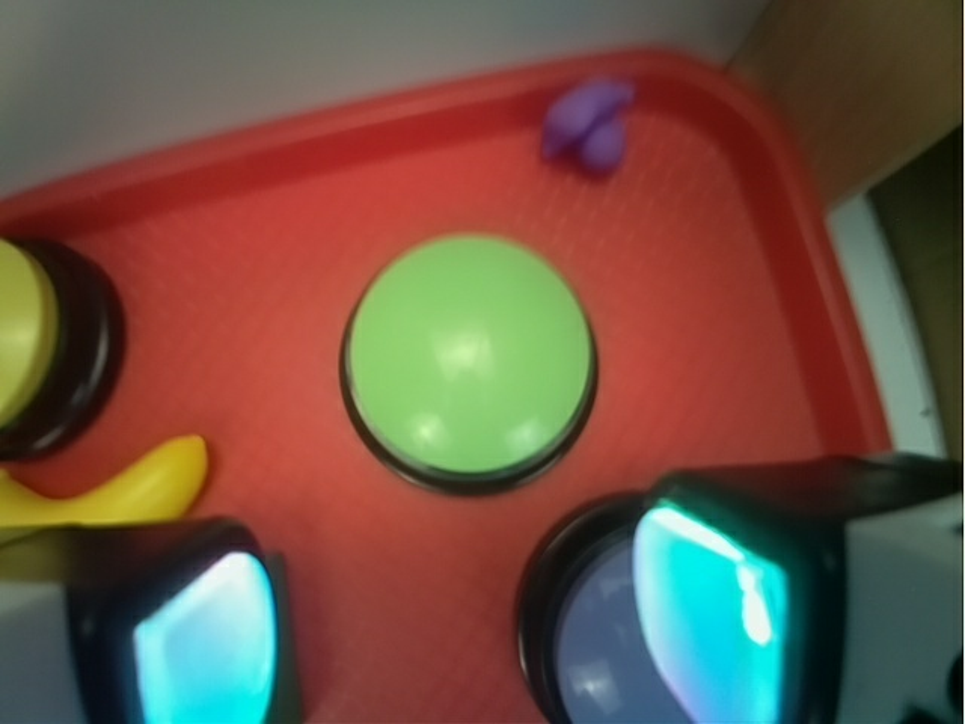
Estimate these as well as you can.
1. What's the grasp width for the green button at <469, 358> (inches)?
around 2.9 inches
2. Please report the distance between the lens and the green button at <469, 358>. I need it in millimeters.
around 142 millimeters
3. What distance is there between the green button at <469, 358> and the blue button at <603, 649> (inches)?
around 3.5 inches
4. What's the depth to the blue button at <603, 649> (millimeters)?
around 134 millimeters
